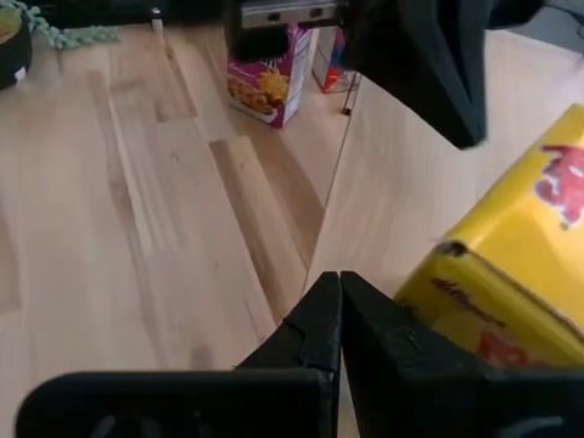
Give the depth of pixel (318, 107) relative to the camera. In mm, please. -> 485
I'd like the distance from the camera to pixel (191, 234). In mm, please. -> 368
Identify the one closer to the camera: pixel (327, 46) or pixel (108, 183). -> pixel (108, 183)
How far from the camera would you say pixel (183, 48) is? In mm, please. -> 510
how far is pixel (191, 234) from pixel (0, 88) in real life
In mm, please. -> 267
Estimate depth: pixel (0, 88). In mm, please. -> 421
